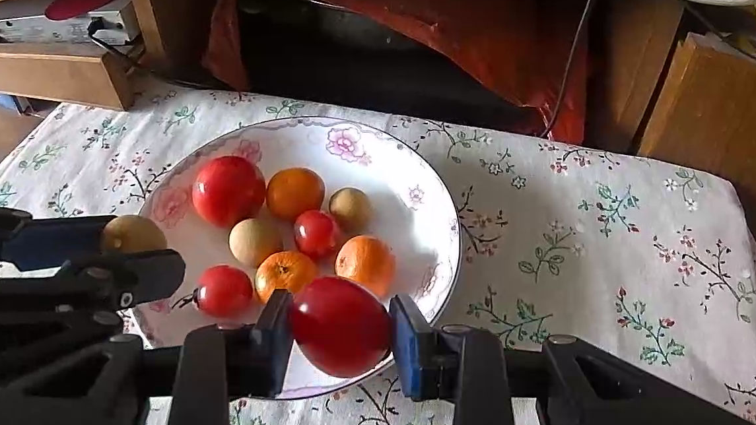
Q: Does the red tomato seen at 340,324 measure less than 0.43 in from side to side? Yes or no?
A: no
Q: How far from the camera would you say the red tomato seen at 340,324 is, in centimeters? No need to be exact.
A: 13 cm
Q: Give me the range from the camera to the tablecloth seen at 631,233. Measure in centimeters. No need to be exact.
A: 27 cm
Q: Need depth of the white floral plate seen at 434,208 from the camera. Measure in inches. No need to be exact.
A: 11 in
